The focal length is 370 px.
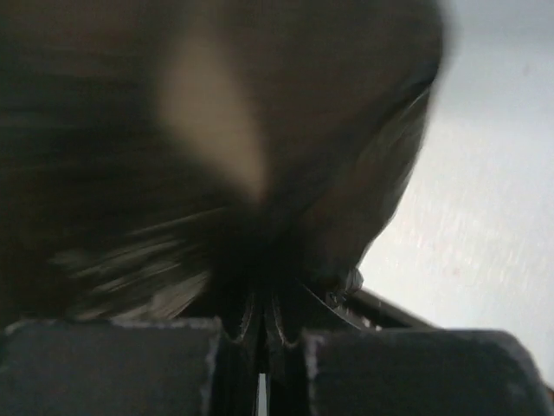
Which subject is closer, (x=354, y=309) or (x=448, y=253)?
(x=448, y=253)

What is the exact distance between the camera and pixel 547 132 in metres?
0.248

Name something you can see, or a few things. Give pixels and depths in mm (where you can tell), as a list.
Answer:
- pale counter [529, 191]: 260 mm
- thin dark strip [417, 321]: 336 mm
- black trash bag [96, 129]

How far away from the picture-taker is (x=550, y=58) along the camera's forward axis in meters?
0.239

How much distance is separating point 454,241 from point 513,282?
0.050 meters

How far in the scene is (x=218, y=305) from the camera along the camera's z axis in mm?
85

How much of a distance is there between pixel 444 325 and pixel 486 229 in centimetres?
9.3

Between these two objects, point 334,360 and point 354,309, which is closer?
point 334,360

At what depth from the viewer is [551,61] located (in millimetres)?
239

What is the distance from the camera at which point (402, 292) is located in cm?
34.2

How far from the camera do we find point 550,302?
26.3cm

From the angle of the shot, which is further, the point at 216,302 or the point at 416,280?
the point at 416,280

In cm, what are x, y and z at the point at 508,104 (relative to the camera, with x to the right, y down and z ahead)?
(16.0, -7.1, 26.0)

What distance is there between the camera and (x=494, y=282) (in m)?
0.286

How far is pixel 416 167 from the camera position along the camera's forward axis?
0.313m

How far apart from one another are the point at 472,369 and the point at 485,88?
28.8cm

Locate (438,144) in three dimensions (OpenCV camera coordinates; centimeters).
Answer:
(12.7, -5.0, 29.7)

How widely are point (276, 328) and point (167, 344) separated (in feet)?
0.132
